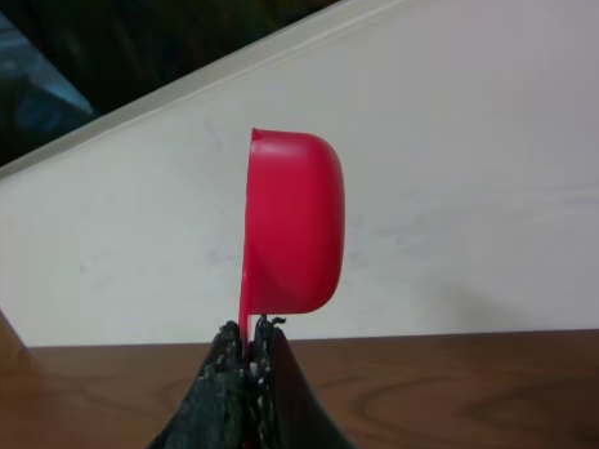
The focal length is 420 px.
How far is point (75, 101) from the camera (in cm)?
74.0
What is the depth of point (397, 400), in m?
0.427
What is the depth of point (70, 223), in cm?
68.9
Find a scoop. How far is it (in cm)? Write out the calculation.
Location: (294, 210)
Opposite edges: (289, 314), (299, 133)
Span in the image = √((299 − 289)² + (314 − 133)²) = 181 px
Actual span ≈ 4.4 cm
Distance = focal length × actual span / span in the image = 420 × 4.4 / 181 = 10.2 cm
